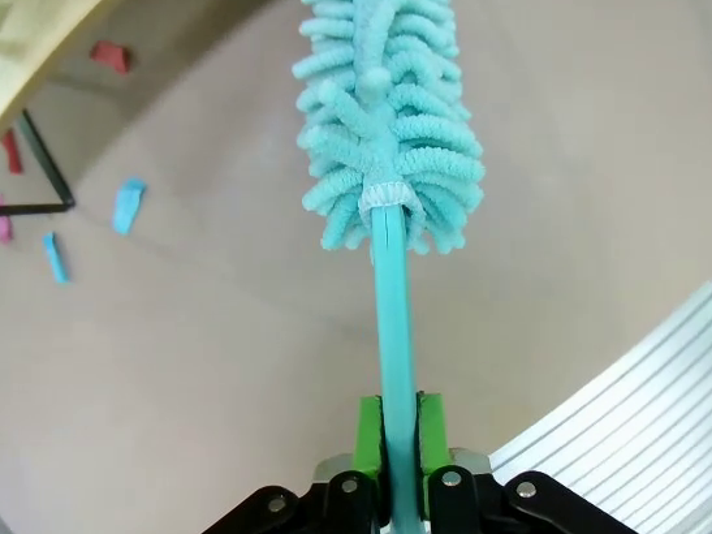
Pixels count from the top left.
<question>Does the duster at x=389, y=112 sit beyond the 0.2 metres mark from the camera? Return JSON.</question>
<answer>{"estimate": false}</answer>
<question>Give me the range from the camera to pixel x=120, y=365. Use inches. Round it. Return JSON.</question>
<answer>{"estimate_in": 15}</answer>
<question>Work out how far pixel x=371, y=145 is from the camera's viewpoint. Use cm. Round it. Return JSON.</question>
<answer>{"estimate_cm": 13}</answer>
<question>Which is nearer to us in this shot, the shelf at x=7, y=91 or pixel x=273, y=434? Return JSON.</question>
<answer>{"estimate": "shelf at x=7, y=91"}</answer>
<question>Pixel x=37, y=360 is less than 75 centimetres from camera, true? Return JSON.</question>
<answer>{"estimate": true}</answer>
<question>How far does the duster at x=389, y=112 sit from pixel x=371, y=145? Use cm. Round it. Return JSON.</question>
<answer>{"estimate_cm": 1}</answer>
